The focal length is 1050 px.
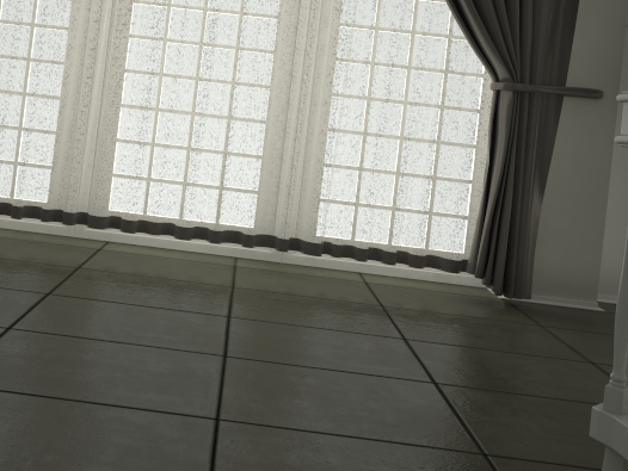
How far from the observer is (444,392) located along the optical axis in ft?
9.71

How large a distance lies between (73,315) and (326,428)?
1128 millimetres

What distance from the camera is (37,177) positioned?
4727 millimetres

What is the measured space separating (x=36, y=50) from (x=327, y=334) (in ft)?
6.58

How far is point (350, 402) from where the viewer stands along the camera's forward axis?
2716 millimetres

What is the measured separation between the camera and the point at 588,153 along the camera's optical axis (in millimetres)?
4866

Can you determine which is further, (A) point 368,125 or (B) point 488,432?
(A) point 368,125

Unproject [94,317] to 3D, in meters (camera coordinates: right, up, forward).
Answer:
(-0.68, -0.26, 3.28)

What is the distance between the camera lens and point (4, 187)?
15.4 feet

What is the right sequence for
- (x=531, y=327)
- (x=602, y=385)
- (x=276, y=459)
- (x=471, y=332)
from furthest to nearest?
(x=531, y=327) > (x=471, y=332) > (x=602, y=385) > (x=276, y=459)

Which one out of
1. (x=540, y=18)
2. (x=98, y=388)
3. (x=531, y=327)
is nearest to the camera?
(x=98, y=388)

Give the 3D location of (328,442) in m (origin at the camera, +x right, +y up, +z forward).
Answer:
(0.03, -0.44, 2.35)

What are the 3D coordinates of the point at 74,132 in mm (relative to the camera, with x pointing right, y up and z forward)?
(-1080, 456, 4688)

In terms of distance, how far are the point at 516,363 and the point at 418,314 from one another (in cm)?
72

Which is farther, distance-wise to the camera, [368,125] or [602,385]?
[368,125]

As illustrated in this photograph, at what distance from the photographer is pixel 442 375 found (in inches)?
125

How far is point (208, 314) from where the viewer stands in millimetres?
3588

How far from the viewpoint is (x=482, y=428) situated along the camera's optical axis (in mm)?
2654

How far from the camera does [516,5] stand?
4492 mm

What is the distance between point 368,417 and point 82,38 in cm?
297

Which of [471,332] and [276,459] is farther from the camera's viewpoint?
[471,332]

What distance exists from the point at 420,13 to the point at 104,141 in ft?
5.00

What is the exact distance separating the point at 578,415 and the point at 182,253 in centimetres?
246
